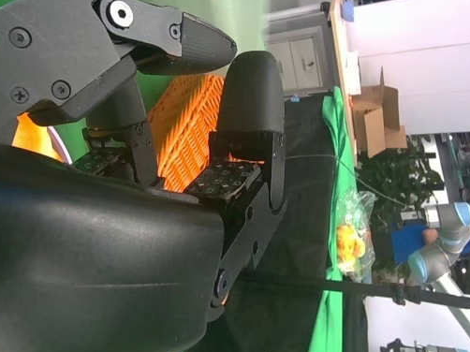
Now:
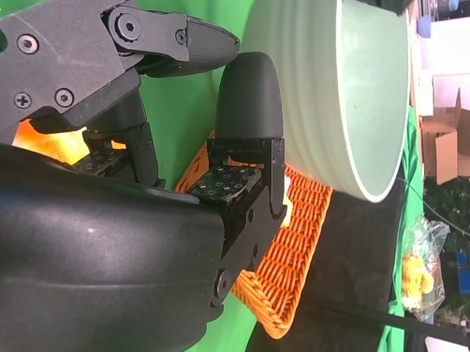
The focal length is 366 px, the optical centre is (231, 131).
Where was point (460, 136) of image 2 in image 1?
[385, 111]
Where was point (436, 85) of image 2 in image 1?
[362, 66]
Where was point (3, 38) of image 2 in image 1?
on the gripper
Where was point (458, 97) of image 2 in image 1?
[381, 76]
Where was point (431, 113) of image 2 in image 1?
[359, 92]
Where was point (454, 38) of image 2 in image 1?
[375, 21]
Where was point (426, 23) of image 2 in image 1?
[349, 8]
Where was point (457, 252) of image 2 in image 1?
[385, 217]
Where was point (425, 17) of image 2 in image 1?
[348, 2]
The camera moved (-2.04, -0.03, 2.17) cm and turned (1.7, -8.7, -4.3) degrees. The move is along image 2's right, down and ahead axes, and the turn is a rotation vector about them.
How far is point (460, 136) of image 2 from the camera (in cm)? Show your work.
In image 1: (385, 111)
Lens distortion: small
Corrected for the turn = (385, 111) rotated by (-1.7, 8.7, 4.3) degrees = (456, 135)
Shift in x = 456 - 460 = -4 px, too small to triangulate
Estimated depth ≈ 245.0 cm
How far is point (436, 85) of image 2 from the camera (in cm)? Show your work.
In image 1: (362, 66)
Lens distortion: small
Corrected for the turn = (362, 66) rotated by (-1.7, 8.7, 4.3) degrees = (433, 86)
Shift in x = 433 - 436 = -3 px, too small to triangulate
Estimated depth ≈ 257.0 cm
